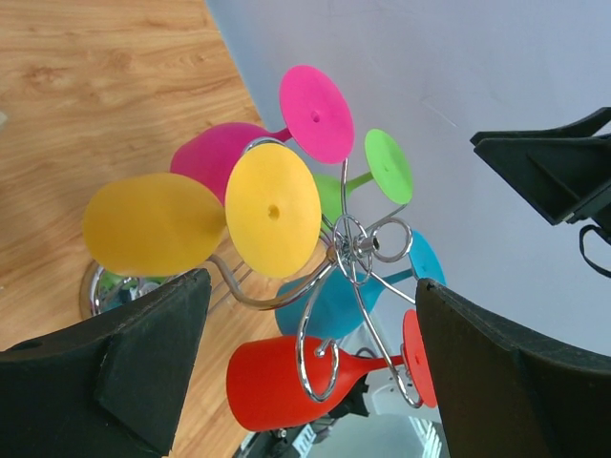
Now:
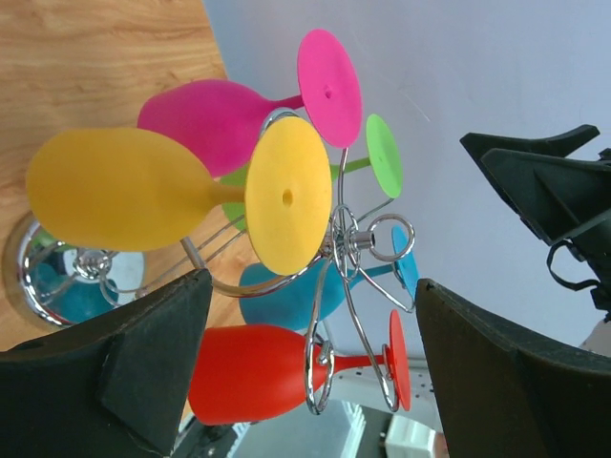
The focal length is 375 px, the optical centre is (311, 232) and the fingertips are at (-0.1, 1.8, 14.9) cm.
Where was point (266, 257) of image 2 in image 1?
[253, 264]
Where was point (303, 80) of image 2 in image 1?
[286, 111]
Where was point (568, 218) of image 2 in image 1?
[568, 195]
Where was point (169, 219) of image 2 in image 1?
[185, 244]
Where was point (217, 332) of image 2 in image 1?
[252, 344]
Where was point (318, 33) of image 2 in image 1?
[298, 68]
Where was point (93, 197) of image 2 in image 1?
[126, 232]
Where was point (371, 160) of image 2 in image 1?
[373, 172]
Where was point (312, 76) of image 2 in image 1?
[297, 106]
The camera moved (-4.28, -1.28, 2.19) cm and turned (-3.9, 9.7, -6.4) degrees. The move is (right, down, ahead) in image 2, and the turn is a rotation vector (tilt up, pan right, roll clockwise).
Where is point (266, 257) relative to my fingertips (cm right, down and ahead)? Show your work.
In image 1: (253, 264)
Lens distortion: small
Without the rotation = (253, 264) rotated by (3.9, -9.7, 6.4) degrees = (184, 229)
Disparity in x = 184 - 266 = -82 px
Pixels from centre = 184 - 311 = -127 px
Depth = (focal length × move right - pixels from centre × move ahead) / disparity = (375 × (-4.28) - (-127) × 2.19) / (-82) = (-1605 - (-278.13)) / (-82) = -1326.87 / (-82) = 16.2 cm
Right of the camera = (x - centre x) × depth / focal length = (266 - 311) × 16.2 / 375 = -1.9 cm
Down from the camera = (y - centre y) × depth / focal length = (257 - 232) × 16.2 / 375 = 1.1 cm
From the fingertips = (right, down, depth) - fingertips = (-1.9, 1.1, 16.2) - (-0.1, 1.8, 14.9) = (-1.8, -0.7, 1.3) cm
Between the fingers? maybe
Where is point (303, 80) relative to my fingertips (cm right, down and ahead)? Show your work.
In image 1: (286, 111)
Lens distortion: small
Without the rotation = (286, 111) rotated by (3.9, -9.7, 6.4) degrees = (236, 73)
Disparity in x = 236 - 303 = -67 px
Pixels from centre = 236 - 311 = -75 px
Depth = (focal length × move right - pixels from centre × move ahead) / disparity = (375 × (-4.28) - (-75) × 2.19) / (-67) = (-1605 - (-164.25)) / (-67) = -1440.75 / (-67) = 21.5 cm
Right of the camera = (x - centre x) × depth / focal length = (303 - 311) × 21.5 / 375 = -0.5 cm
Down from the camera = (y - centre y) × depth / focal length = (80 - 232) × 21.5 / 375 = -8.7 cm
From the fingertips = (right, down, depth) - fingertips = (-0.5, -8.7, 21.5) - (-0.1, 1.8, 14.9) = (-0.4, -10.5, 6.6) cm
Between the fingers? no
